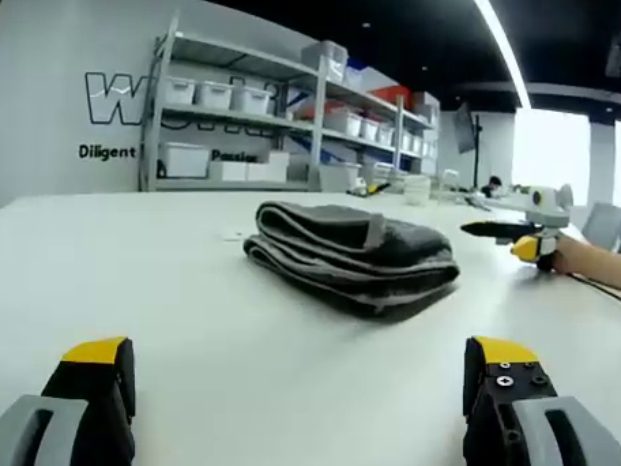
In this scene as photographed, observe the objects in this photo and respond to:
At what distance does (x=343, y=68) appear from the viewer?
282.9cm

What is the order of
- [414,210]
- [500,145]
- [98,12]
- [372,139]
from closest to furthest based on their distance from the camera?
[414,210]
[98,12]
[372,139]
[500,145]

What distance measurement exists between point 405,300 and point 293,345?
9.9cm

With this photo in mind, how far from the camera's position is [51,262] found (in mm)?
218

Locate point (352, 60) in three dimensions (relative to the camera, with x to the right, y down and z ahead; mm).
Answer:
(643, -2526, 3704)

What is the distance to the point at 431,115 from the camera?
4611 mm

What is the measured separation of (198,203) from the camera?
72.9 centimetres

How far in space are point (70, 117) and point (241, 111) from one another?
1505 mm

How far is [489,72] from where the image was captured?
11.609 feet

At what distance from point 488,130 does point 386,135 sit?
345.1 centimetres

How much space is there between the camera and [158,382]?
0.119 m

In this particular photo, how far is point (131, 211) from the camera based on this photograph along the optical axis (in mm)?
523

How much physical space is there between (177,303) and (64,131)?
247.8 cm

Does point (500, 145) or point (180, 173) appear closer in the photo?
point (180, 173)

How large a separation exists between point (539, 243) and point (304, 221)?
0.312m

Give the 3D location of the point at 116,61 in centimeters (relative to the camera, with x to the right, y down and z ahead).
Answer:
(-165.3, -144.6, 173.6)

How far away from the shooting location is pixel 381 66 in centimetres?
399.1

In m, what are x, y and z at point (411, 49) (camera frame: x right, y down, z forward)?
(1.476, -2.556, 3.318)

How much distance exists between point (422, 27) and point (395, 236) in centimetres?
375.2

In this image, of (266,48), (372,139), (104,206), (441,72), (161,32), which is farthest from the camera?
(441,72)

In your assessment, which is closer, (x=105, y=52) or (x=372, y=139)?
(x=105, y=52)

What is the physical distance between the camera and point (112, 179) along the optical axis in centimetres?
201.9
